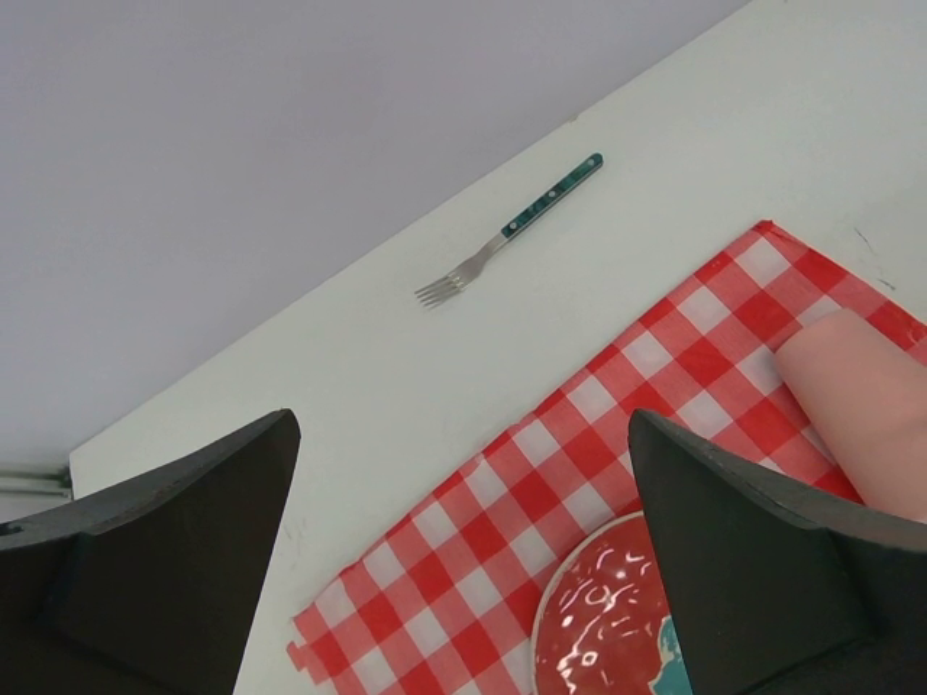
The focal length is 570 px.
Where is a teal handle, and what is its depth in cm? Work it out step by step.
Location: (568, 184)
Edge pixels: (504, 236), (601, 156)
Apparent size = sqrt((601 - 504)^2 + (236 - 156)^2) = 126 px
Physical size ≈ 11.6 cm
Distance from the camera = focal length * physical size / apparent size = 570 * 11.6 / 126 = 52.5 cm
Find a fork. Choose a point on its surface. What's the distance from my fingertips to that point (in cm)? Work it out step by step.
Where the fingertips would meet: at (460, 422), depth ≈ 14.9 cm
Fork: at (449, 285), depth ≈ 55.2 cm
Ahead = object depth - fingertip depth = 55.2 - 14.9 = 40.3 cm
Right of the fingertips ≈ -1.5 cm
Down from the fingertips ≈ -8.6 cm
Straight-line distance = sqrt(ahead^2 + right^2 + down^2) = sqrt(40.3^2 + (-1.5)^2 + (-8.6)^2) = 41.2 cm
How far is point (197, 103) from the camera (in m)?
0.386
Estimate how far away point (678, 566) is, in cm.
11.5
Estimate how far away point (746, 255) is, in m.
0.458
